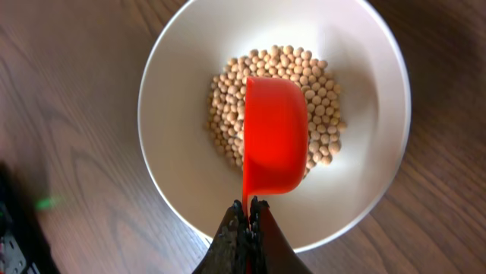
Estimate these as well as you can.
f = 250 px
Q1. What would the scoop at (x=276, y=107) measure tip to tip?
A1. about 4.9 centimetres

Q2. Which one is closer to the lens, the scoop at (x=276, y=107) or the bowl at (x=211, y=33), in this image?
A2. the scoop

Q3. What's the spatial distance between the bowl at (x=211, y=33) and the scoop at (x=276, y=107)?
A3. about 11.3 centimetres

